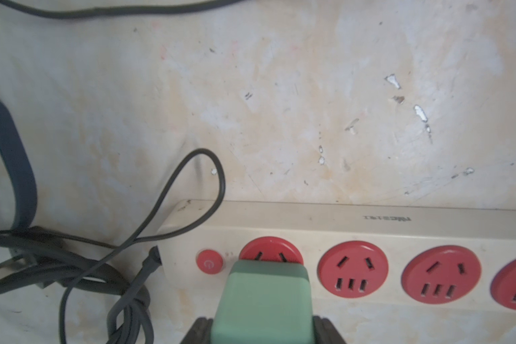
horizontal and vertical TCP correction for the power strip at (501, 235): 12.3 centimetres to the right / 2.1 centimetres up.
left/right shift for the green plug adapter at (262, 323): 0.3 centimetres to the right.
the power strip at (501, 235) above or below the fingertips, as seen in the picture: Above.
